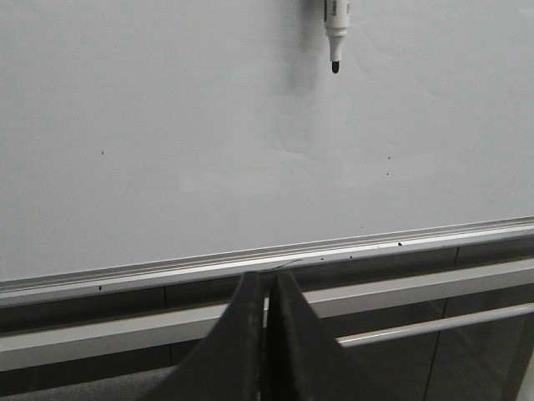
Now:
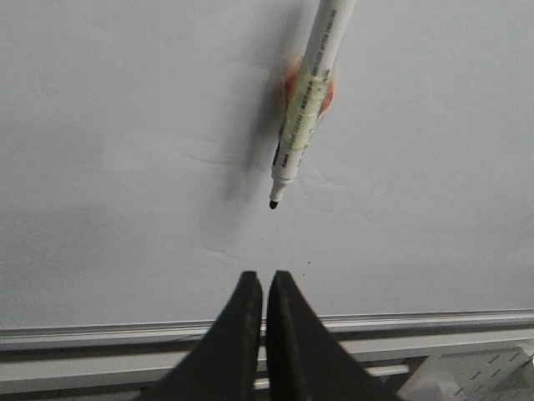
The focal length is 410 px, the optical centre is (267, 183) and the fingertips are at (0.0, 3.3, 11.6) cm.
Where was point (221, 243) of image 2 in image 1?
[298, 142]
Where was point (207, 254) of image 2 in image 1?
[288, 158]
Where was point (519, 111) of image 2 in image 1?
out of view
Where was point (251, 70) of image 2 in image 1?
out of view
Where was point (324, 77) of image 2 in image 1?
out of view
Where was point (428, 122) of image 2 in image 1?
out of view
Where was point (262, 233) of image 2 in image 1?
[334, 124]
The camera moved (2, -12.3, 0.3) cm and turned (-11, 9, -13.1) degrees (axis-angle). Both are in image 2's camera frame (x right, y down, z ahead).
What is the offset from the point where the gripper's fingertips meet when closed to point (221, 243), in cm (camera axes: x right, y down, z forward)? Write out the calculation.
Match in image 1: (298, 142)
Lens distortion: small
Without the rotation = (298, 142) rotated by (11, -9, 13.1) degrees = (252, 62)
Parallax in y = 62 − 243 = -181 px
Pixels from centre = 62 − 183 = -121 px
Depth = (focal length × move down − pixels from centre × move ahead) / parallax = (410 × (-12.3) − (-121) × 0.3) / (-181) = (-5043 − (-36.3)) / (-181) = -5006.7 / (-181) = 27.7 cm
Right of the camera = (x − centre x) × depth / focal length = (221 − 267) × 27.7 / 410 = -3.1 cm
Down from the camera = (y − centre y) × depth / focal length = (243 − 183) × 27.7 / 410 = 4.1 cm
From the fingertips = (right, down, depth) − fingertips = (-3.1, 4.1, 27.7) − (0.0, 3.3, 11.6) = (-3.1, 0.8, 16.1) cm
Would the fingertips close on that exact spot? no
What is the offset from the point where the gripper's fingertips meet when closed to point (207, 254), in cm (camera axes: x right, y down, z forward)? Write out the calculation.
Match in image 1: (288, 158)
Lens distortion: small
Without the rotation = (288, 158) rotated by (11, -9, 13.1) degrees = (238, 76)
Parallax in y = 76 − 254 = -178 px
Pixels from centre = 76 − 183 = -107 px
Depth = (focal length × move down − pixels from centre × move ahead) / parallax = (410 × (-12.3) − (-107) × 0.3) / (-178) = (-5043 − (-32.1)) / (-178) = -5010.9 / (-178) = 28.2 cm
Right of the camera = (x − centre x) × depth / focal length = (207 − 267) × 28.2 / 410 = -4.1 cm
Down from the camera = (y − centre y) × depth / focal length = (254 − 183) × 28.2 / 410 = 4.9 cm
From the fingertips = (right, down, depth) − fingertips = (-4.1, 4.9, 28.2) − (0.0, 3.3, 11.6) = (-4.1, 1.6, 16.6) cm
Would the fingertips close on that exact spot? no
